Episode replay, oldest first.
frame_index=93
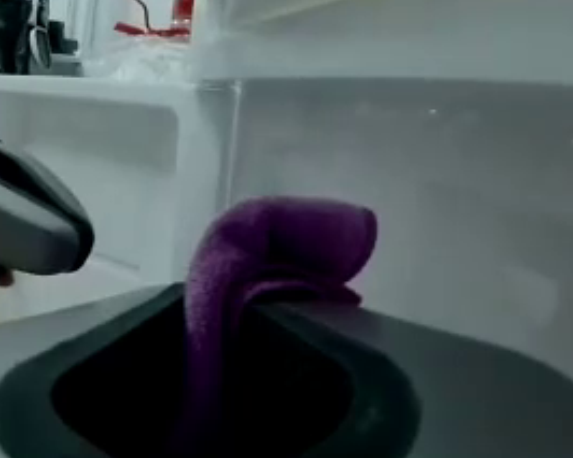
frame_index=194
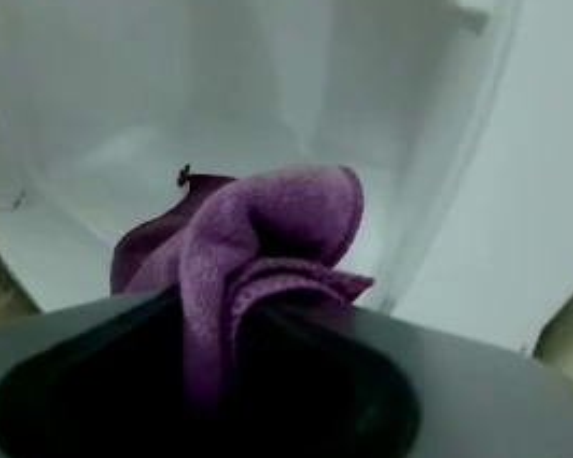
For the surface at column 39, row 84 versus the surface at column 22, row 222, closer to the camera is the surface at column 39, row 84.
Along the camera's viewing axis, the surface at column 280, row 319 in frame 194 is 3.7 inches out.
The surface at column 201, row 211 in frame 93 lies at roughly 8.5 inches from the camera.
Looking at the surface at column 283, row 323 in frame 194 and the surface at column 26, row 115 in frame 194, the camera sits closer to the surface at column 283, row 323 in frame 194.
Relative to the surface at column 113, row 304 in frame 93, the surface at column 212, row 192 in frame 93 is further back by 4.8 inches.
